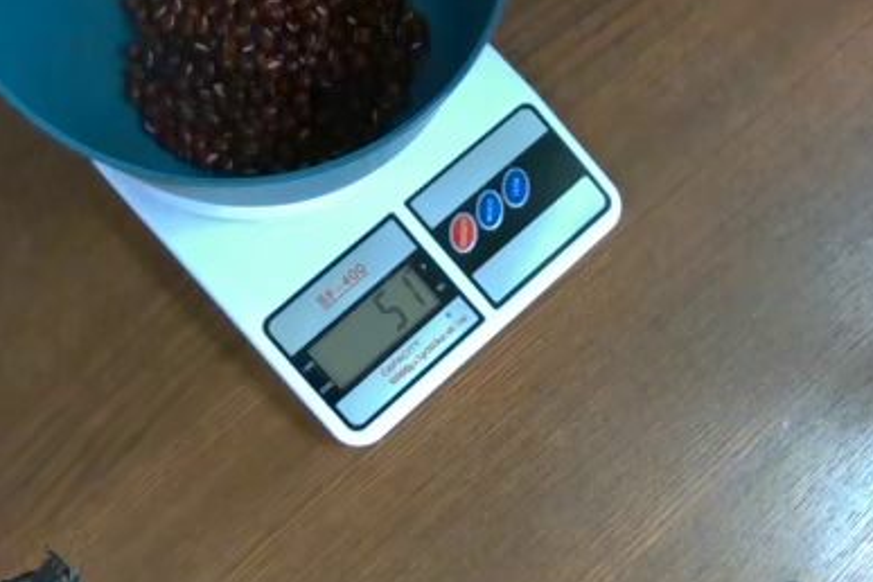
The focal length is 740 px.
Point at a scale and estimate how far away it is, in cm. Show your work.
Location: (373, 280)
Edge pixels: (225, 314), (509, 63)
Apparent span = √((509 - 225)² + (314 - 63)²) = 379 px
True span ≈ 15.3 cm
Depth = focal length · true span / apparent span = 740 · 15.3 / 379 = 29.9 cm
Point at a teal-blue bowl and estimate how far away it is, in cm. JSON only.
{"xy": [32, 1], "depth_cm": 24.0}
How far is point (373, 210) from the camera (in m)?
0.288
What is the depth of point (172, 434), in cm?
29.2
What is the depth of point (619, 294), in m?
0.314
